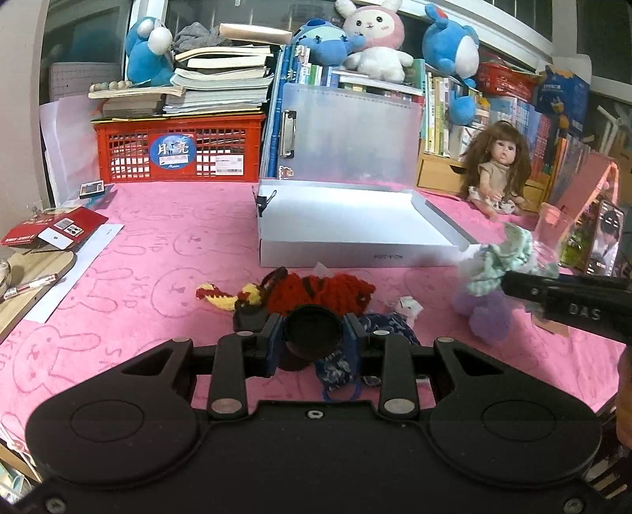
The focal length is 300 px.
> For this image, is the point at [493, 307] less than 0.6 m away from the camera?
Yes.
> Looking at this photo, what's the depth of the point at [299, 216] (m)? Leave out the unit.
0.451
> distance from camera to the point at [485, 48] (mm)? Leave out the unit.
674
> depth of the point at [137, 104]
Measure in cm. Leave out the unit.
48.7
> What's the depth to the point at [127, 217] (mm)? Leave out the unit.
404
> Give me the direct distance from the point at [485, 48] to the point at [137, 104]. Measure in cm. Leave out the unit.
101.7
